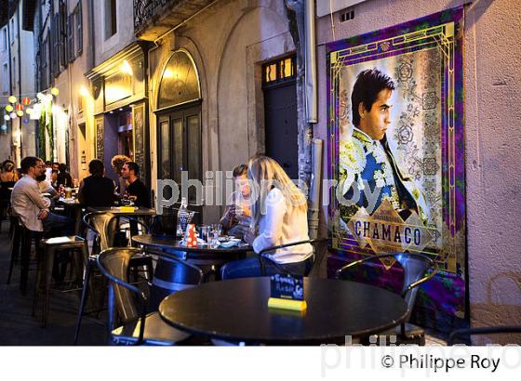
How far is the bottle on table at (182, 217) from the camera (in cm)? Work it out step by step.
Opposite edges: (183, 196), (182, 236)
Physical size ≈ 36.8 cm
Size in pixels = sqrt((183 - 182)^2 + (236 - 196)^2) = 40 px
Focal length ≈ 540 px
Distance from the camera = focal length * physical size / size in pixels = 540 * 36.8 / 40 = 496.8 cm
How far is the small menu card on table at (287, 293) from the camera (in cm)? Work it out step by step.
Opposite edges: (267, 302), (306, 302)
Physical size ≈ 18.9 cm
Size in pixels = 306 - 267 = 39 px
Distance from the camera = focal length * physical size / size in pixels = 540 * 18.9 / 39 = 261.7 cm
